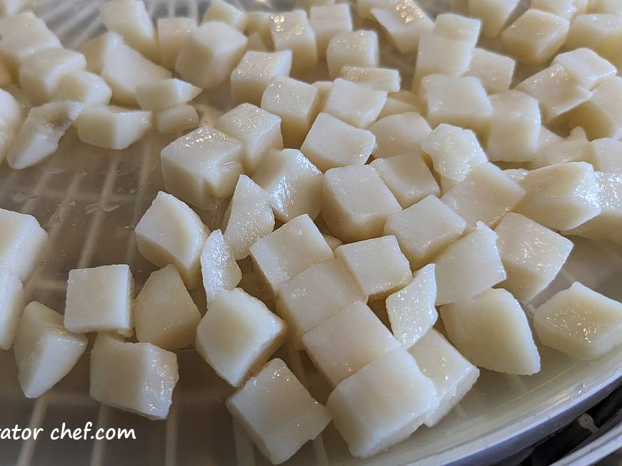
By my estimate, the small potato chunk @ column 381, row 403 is 122 millimeters from the camera.
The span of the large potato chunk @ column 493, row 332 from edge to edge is 11 millimeters.
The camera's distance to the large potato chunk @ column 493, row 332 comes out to 130 millimeters.
